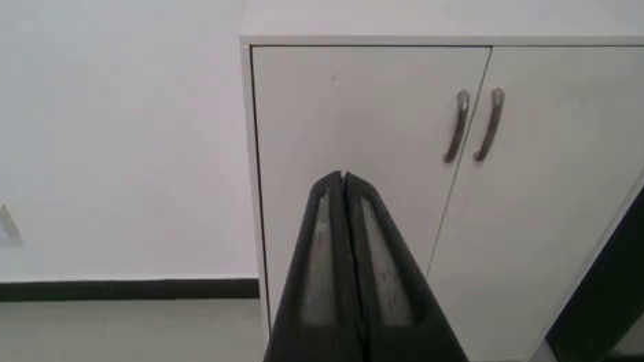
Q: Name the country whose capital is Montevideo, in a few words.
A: Uruguay
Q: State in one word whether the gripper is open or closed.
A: Closed
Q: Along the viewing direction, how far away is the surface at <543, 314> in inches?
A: 32.2 inches.
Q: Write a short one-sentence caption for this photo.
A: A dark gripper points toward a white two-door cabinet against a pale wall.
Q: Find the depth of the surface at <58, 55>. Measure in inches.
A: 29.8 inches.
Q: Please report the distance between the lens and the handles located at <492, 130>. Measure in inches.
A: 21.8 inches.
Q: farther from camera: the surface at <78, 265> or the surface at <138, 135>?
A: The surface at <78, 265>.
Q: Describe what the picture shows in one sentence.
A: The picture shows a white cabinet with two doors and curved metal handles, next to a plain white wall with a black baseboard, with a black two-fingered gripper in the foreground.
